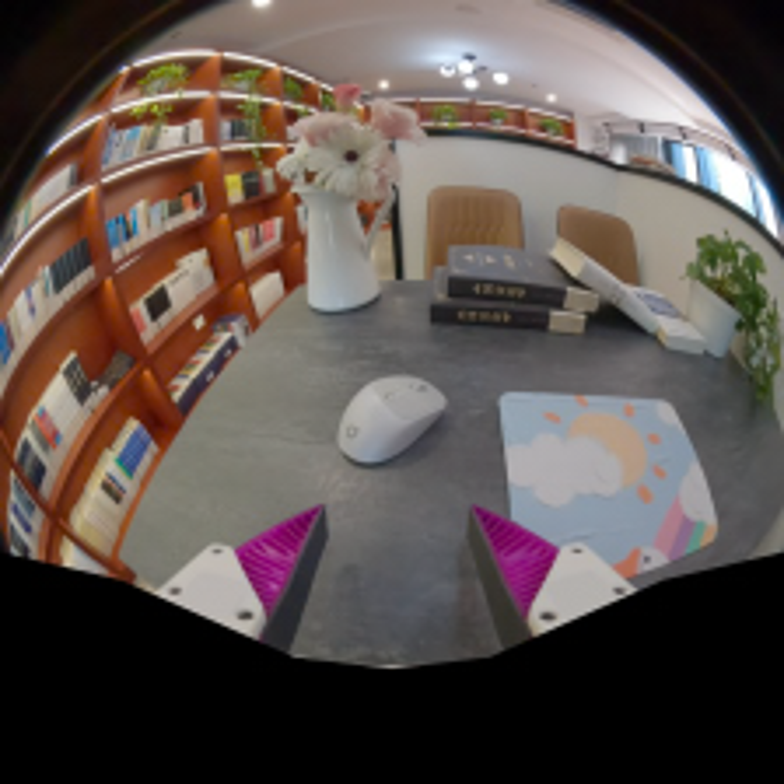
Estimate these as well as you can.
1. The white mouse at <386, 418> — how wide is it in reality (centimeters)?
6.4 cm
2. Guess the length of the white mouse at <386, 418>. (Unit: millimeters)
96 mm
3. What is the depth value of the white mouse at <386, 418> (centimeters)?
25.1 cm
